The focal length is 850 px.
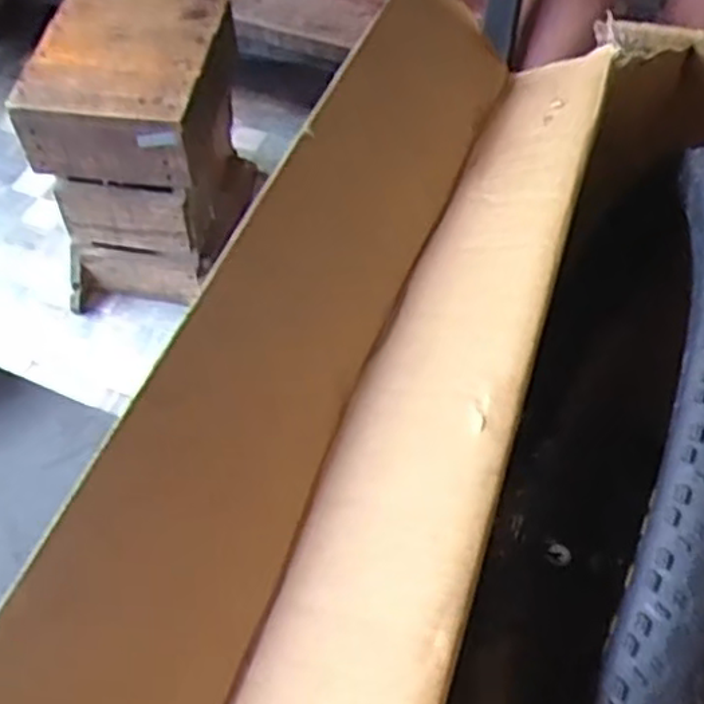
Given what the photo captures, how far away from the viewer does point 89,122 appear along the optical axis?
1.108 meters

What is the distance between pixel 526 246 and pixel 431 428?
151 mm

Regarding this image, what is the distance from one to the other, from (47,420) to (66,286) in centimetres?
24.1

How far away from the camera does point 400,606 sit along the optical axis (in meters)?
0.410

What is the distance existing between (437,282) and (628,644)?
0.823 ft

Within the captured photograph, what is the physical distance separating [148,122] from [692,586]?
3.007ft

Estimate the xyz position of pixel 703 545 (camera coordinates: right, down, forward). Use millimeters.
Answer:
(173, 95, 417)

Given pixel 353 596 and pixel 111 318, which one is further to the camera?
pixel 111 318

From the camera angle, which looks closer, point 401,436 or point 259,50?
point 401,436

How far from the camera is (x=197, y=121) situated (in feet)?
4.031

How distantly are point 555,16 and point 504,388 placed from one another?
109.1 centimetres

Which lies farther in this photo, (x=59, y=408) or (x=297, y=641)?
(x=59, y=408)

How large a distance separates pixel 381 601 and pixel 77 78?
956 millimetres

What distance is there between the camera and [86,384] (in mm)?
1359

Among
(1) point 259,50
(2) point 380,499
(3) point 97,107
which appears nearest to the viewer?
(2) point 380,499

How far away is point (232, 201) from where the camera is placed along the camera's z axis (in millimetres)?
1485

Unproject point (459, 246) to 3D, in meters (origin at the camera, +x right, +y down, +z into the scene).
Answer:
(0.073, -0.072, 0.582)

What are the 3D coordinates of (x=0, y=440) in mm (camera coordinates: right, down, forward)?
(-539, 136, 1283)

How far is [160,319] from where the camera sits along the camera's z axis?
1.415m

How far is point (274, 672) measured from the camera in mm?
400

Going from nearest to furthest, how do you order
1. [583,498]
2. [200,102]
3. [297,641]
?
[297,641], [583,498], [200,102]

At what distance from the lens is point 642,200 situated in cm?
79.7

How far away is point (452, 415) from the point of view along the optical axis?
0.480m
